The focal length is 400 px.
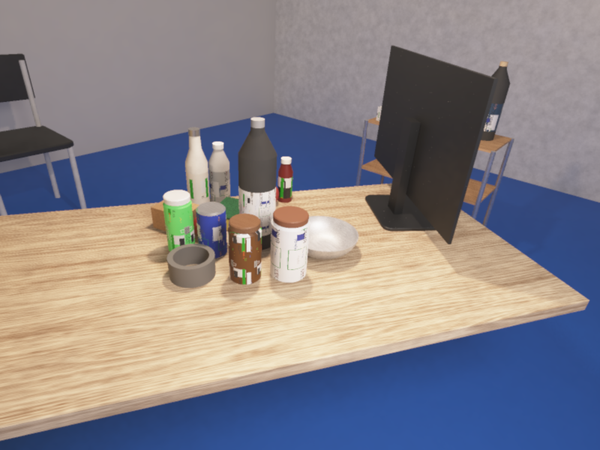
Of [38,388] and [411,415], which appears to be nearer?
[38,388]

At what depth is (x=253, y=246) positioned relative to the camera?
813 mm

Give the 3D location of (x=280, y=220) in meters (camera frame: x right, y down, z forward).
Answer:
(-0.040, -0.010, 0.804)

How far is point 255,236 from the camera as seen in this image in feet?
2.639

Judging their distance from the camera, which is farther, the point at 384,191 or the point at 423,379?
the point at 423,379

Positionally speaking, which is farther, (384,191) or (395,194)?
(384,191)

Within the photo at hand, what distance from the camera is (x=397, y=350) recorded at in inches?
29.68

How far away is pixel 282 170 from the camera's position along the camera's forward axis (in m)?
1.171

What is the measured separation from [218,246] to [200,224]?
2.64 inches

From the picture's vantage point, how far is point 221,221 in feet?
2.945

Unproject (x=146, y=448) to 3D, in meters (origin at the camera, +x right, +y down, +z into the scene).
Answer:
(-0.457, 0.664, 1.189)

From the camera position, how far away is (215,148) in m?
1.097

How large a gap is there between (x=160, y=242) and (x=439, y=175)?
0.698 metres

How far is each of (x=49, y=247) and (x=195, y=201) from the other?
14.39 inches

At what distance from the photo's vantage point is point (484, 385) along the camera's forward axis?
4.787 feet

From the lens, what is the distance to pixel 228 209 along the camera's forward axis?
1074 millimetres

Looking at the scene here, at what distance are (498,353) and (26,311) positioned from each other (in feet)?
5.242
